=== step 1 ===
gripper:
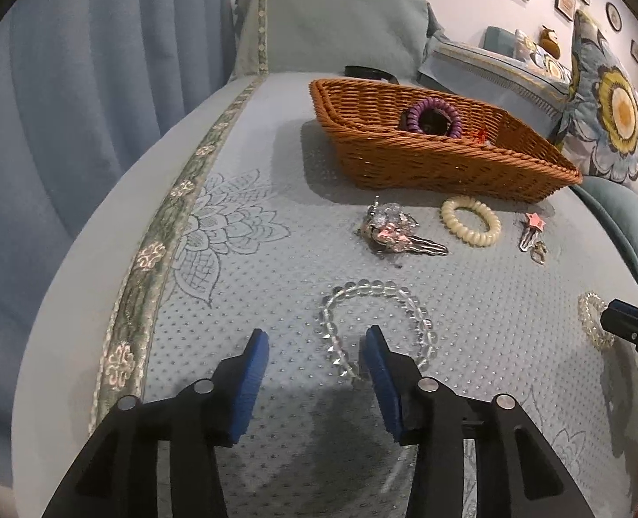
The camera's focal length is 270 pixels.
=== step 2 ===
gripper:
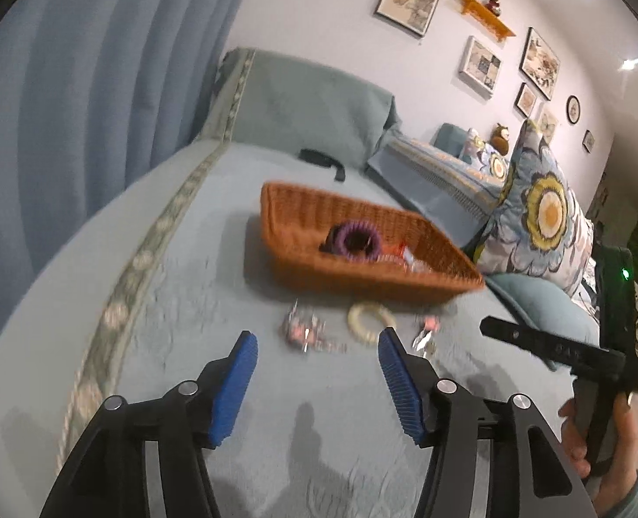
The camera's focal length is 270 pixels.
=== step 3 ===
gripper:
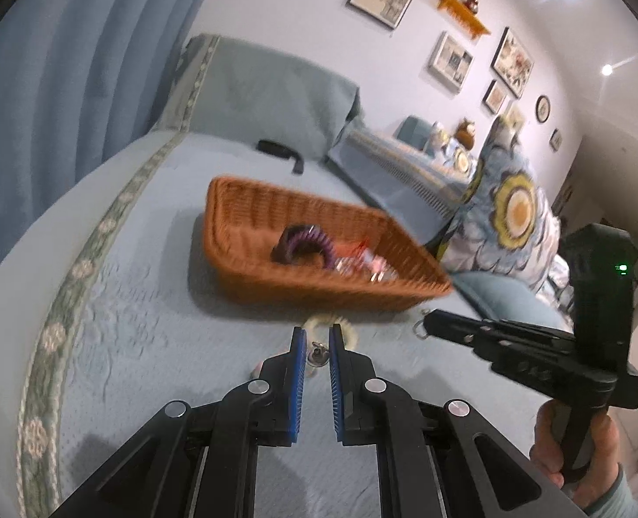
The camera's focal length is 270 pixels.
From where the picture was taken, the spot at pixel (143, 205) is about 31.9 centimeters away.
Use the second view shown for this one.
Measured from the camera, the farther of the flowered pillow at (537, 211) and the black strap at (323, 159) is the black strap.
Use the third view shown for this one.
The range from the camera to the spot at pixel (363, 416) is 6.4 centimeters.
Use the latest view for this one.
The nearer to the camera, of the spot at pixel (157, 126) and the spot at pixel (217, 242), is the spot at pixel (217, 242).
